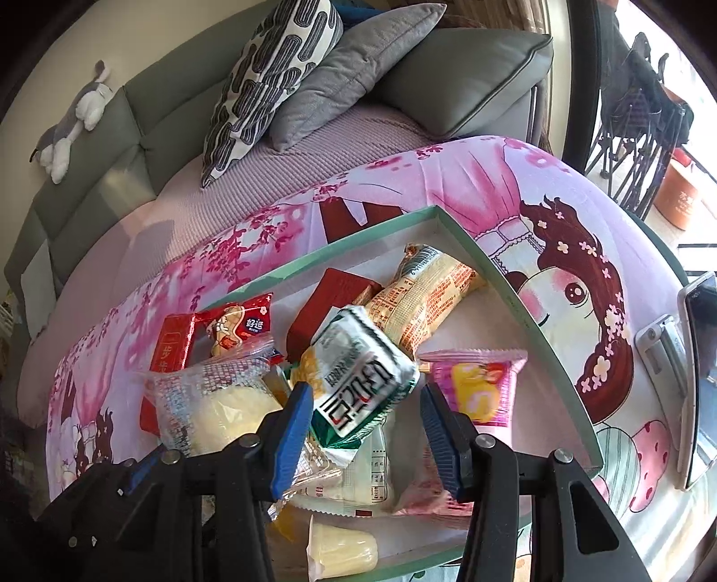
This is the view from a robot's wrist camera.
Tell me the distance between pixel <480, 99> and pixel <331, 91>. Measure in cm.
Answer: 23.8 centimetres
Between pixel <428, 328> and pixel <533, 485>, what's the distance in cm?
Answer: 10.8 centimetres
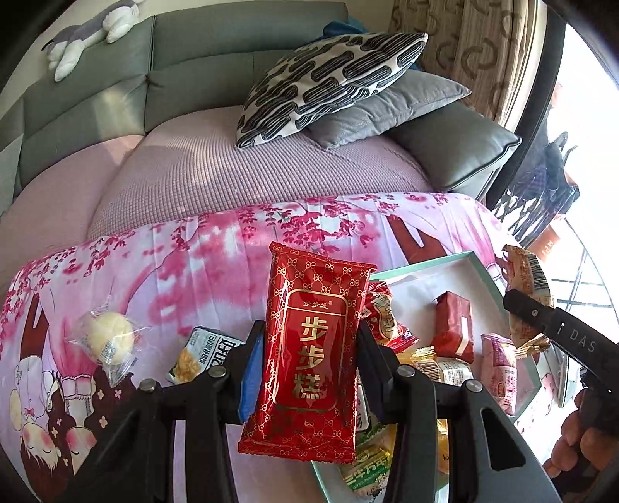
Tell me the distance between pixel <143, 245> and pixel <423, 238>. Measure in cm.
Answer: 40.2 centimetres
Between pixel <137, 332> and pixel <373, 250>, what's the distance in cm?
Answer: 30.1 centimetres
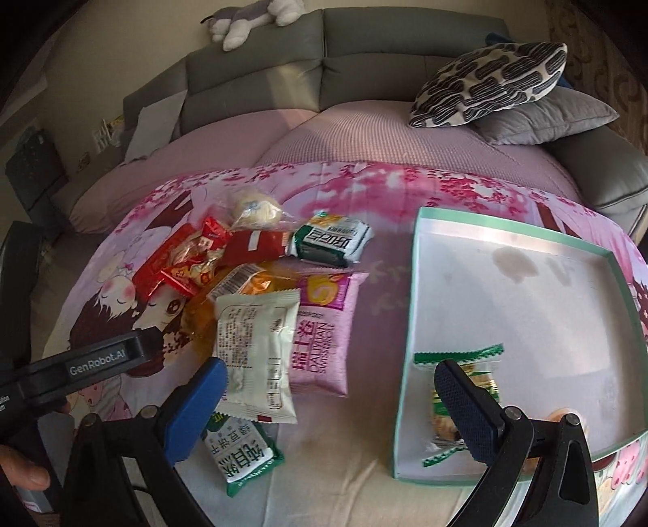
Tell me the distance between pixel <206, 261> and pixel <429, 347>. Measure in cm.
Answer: 20.1 centimetres
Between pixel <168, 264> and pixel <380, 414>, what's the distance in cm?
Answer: 25.8 centimetres
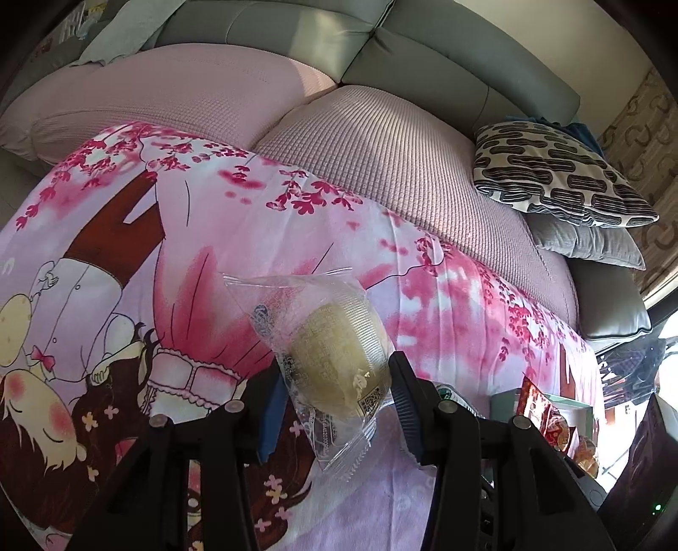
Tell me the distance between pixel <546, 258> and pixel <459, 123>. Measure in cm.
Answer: 48.7 centimetres
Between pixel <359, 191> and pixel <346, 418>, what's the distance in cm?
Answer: 27.3 centimetres
